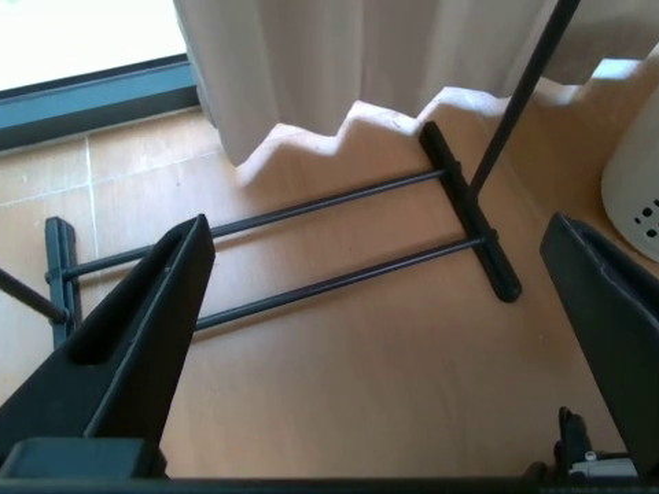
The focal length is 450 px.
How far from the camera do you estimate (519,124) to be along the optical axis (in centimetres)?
98.5

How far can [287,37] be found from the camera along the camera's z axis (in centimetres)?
72.7

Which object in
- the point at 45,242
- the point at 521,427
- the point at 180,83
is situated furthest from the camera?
the point at 180,83

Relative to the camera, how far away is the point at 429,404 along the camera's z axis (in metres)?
0.723

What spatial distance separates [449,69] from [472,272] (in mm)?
416

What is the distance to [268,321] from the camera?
31.04 inches

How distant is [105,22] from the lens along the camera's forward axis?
0.875m

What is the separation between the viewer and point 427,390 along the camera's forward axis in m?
0.732

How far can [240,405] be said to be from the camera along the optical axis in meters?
0.726

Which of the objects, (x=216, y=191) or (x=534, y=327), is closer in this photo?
(x=534, y=327)

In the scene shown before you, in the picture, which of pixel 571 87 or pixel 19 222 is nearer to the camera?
pixel 19 222

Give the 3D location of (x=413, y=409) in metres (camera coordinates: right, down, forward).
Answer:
(0.137, 0.263, 0.719)

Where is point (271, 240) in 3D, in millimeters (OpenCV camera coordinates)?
(-110, -12, 856)

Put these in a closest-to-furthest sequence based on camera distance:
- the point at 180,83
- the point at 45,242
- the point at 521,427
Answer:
the point at 521,427 → the point at 45,242 → the point at 180,83

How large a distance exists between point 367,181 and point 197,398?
513mm

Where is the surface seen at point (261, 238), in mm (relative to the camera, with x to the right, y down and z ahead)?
(-129, -18, 860)

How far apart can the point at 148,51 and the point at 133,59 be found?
0.037m

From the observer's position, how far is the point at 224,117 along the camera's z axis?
30.58 inches

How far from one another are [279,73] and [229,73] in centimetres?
10.6

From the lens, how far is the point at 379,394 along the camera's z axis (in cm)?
73.1

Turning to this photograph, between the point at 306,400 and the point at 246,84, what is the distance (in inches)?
21.07

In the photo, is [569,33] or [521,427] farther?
[569,33]

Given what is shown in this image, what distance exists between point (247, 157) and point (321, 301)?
12.74 inches
